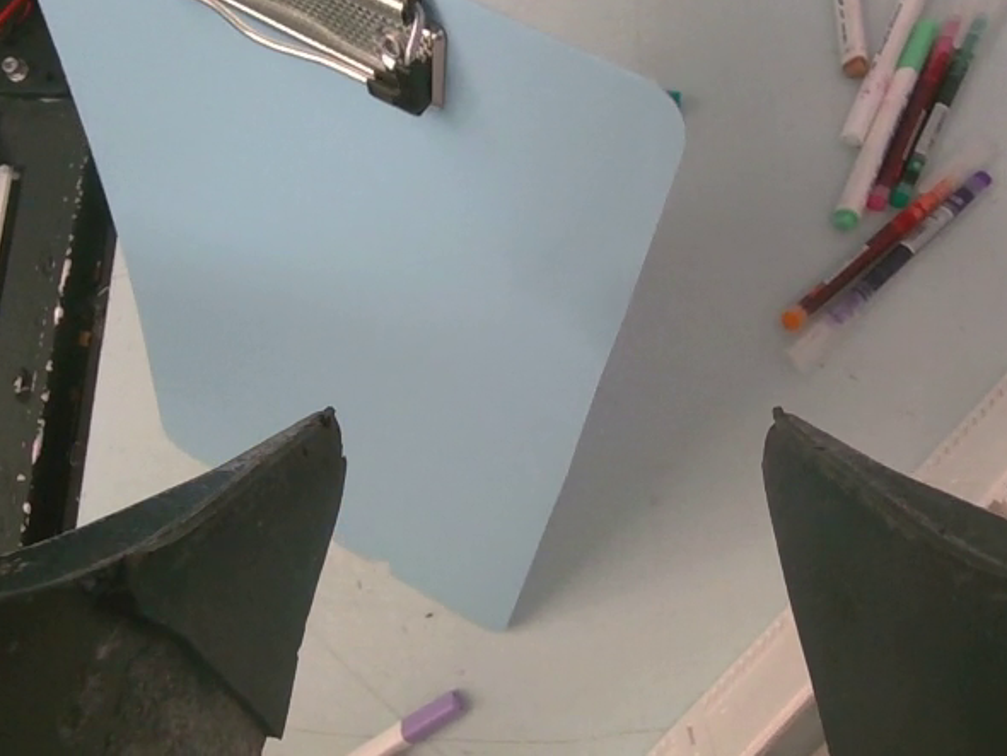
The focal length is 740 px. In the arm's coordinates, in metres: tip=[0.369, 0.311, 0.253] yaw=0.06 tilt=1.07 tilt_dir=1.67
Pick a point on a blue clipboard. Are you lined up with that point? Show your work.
Blue clipboard: at (393, 279)
Going straight down, the gripper lands at: (591, 457)
Gap right in the image ≈ -0.056 m
Gap up in the image ≈ 0.051 m
Image right, in the arm's axes = (cos(yaw), sin(yaw)) = (cos(0.06), sin(0.06)) = (0.998, 0.060)
Image up, in the arm's axes = (-sin(yaw), cos(yaw)) = (-0.060, 0.998)
Move = gap right × image right + gap up × image up = -0.056 × (0.998, 0.060) + 0.051 × (-0.060, 0.998) = (-0.059, 0.048) m
Goal = tip + move = (0.369, 0.311) + (-0.059, 0.048) = (0.310, 0.359) m
Distance to move = √((-0.059)² + 0.048²) = 0.076 m
Lined up (within 0.02 m)? 0.076 ≥ 0.02, so no
